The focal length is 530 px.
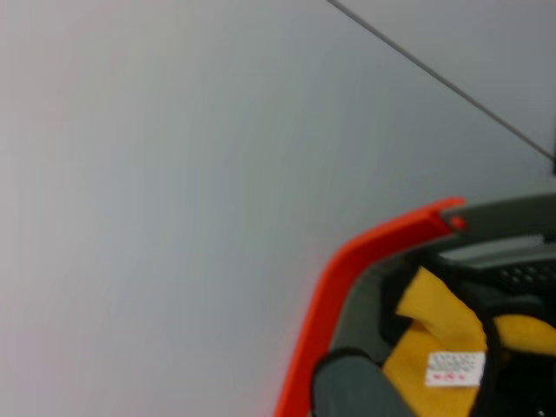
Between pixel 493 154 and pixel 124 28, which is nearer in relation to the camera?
pixel 124 28

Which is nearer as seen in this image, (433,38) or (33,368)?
(33,368)

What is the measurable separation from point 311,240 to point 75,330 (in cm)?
17.5

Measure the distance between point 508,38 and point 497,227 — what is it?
0.243 meters

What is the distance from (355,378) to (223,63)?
0.753ft

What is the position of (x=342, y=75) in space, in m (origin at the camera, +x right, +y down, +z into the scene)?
(0.055, -0.107, 0.416)

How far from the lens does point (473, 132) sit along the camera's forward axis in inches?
17.79

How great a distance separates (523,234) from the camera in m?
0.293

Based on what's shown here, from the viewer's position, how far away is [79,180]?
1.113ft

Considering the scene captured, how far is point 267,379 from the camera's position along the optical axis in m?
0.387

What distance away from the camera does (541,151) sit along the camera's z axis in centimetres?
47.5

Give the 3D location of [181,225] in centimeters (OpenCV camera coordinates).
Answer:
(-6.3, 1.0, 36.3)

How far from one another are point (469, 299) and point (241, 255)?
0.155m

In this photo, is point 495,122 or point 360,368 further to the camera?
point 495,122

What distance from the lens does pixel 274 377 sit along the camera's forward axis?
1.279 feet

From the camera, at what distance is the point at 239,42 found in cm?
38.5

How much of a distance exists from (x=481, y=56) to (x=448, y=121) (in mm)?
66

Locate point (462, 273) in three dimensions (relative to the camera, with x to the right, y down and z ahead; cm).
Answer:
(11.9, 3.9, 33.3)

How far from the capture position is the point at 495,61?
0.459 meters

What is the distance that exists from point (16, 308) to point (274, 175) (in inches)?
7.48

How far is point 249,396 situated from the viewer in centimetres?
38.1
